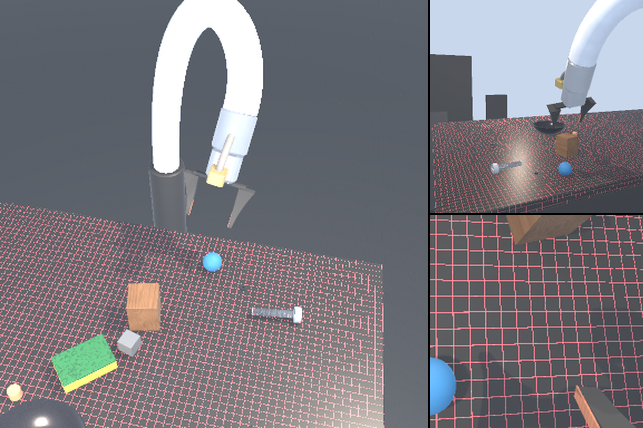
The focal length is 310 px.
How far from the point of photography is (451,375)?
218 mm

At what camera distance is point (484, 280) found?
265mm

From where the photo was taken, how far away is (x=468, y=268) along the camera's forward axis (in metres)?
0.26

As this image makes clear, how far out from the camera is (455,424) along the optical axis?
24.4cm

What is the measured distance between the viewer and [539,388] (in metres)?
0.27

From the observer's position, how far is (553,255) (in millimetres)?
292

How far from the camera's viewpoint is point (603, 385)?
0.965 feet
